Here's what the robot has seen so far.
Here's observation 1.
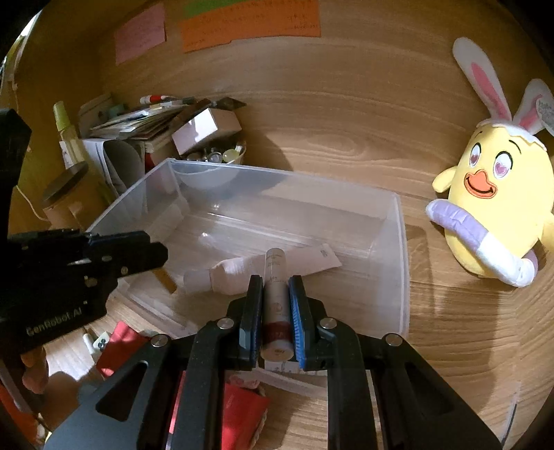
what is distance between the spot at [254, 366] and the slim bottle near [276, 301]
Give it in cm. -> Roughly 4.1 centimeters in a straight line.
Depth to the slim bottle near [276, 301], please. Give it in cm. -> About 10.4 centimeters.
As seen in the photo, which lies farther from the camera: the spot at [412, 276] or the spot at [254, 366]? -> The spot at [412, 276] lies farther out.
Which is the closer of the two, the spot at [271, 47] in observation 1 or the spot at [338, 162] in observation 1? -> The spot at [271, 47] in observation 1 is nearer the lens.
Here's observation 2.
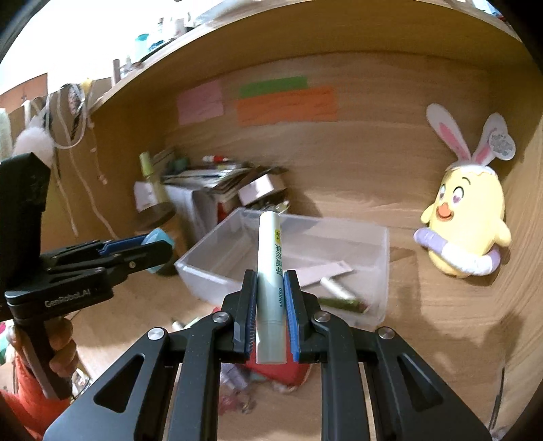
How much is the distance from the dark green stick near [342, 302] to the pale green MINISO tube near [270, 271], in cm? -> I get 14.6 centimeters.
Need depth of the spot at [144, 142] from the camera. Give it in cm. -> It's 46.2 centimeters away.
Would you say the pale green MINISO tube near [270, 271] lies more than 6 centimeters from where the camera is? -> yes
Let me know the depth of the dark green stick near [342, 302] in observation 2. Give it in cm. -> Looks like 21.9 centimeters.
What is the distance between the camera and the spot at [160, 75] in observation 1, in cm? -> Depth: 25.6 centimeters.
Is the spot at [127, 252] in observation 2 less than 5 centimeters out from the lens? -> no
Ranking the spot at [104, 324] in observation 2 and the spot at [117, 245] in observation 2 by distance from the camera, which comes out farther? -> The spot at [104, 324] in observation 2 is further away.
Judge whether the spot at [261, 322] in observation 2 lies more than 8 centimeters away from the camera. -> yes
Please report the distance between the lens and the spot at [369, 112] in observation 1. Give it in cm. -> Its depth is about 22.4 centimeters.
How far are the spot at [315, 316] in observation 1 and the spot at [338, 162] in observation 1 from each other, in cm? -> Estimated: 25.4 centimeters.
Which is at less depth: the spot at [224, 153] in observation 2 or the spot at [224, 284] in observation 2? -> The spot at [224, 284] in observation 2 sits closer.
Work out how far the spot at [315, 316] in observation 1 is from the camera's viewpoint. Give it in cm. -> It's 8.6 centimeters away.
